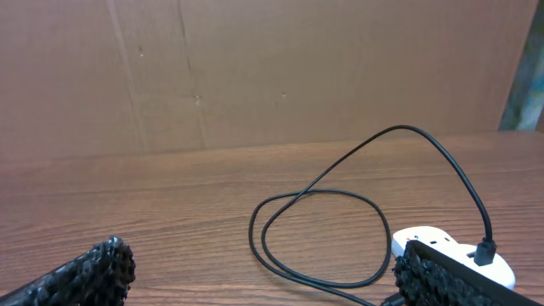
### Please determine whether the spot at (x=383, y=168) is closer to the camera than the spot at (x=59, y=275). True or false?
false

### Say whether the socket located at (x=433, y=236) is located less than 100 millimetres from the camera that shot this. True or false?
false

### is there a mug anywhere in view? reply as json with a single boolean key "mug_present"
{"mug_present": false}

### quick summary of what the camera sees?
A black cable loops across a wooden surface and ends in a plug at a white power strip on the right, with a brown cardboard-like panel behind and dark gripper fingers at the bottom edges.

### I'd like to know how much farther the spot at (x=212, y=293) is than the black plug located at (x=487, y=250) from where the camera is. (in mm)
63 millimetres

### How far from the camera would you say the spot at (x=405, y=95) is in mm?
589 millimetres

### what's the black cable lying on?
the wooden tabletop

